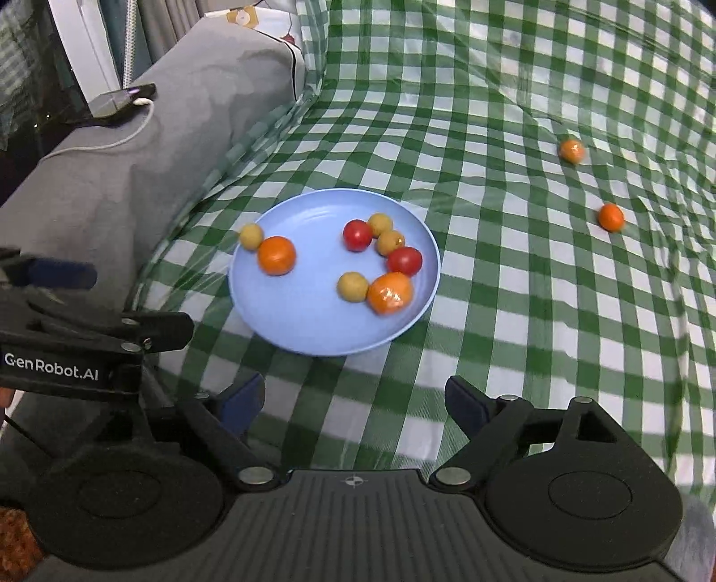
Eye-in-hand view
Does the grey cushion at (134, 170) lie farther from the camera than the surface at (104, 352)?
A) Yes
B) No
A) Yes
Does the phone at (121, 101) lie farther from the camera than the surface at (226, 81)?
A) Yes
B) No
B) No
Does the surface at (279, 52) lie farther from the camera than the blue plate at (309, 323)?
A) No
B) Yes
B) Yes
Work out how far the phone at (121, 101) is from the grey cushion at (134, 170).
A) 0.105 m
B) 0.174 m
A) 0.105 m
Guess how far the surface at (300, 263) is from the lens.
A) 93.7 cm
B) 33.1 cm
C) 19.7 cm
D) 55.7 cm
B) 33.1 cm
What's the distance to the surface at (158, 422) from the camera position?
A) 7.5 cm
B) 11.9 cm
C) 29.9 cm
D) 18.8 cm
A) 7.5 cm
